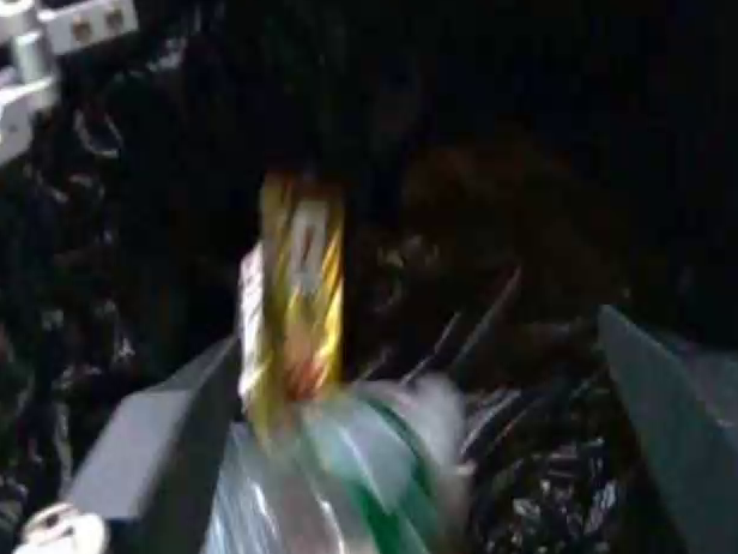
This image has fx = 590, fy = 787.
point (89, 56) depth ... 21.4 cm.
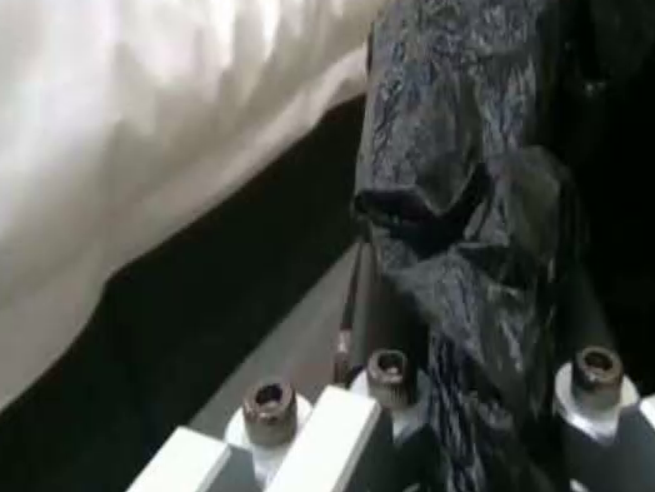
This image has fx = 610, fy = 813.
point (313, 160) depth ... 57.2 cm.
